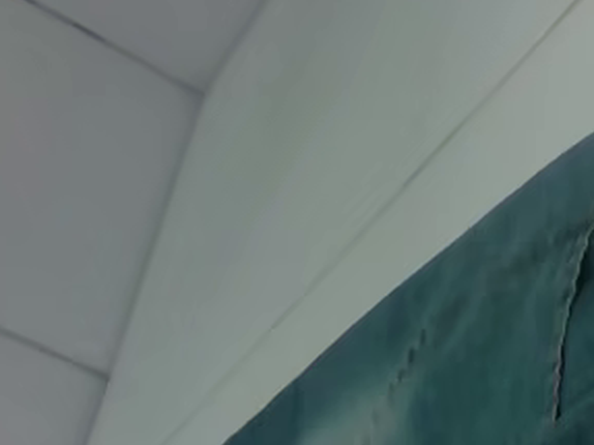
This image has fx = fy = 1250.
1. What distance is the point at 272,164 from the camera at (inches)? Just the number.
37.1
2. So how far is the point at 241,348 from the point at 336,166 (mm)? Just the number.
126
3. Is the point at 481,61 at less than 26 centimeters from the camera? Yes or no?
no
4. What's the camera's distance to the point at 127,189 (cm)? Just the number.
125.8
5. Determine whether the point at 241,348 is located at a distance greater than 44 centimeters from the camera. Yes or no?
yes
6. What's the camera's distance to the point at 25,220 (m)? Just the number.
1.184
